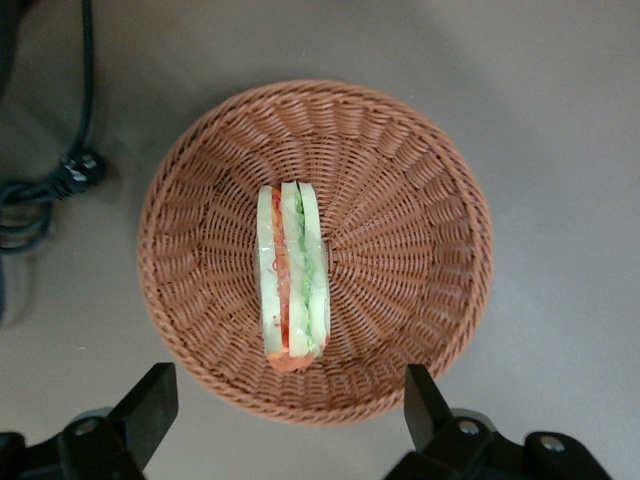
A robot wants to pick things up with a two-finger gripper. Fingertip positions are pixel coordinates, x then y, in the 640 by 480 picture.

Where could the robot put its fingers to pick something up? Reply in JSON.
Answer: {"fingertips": [[247, 303], [345, 303]]}

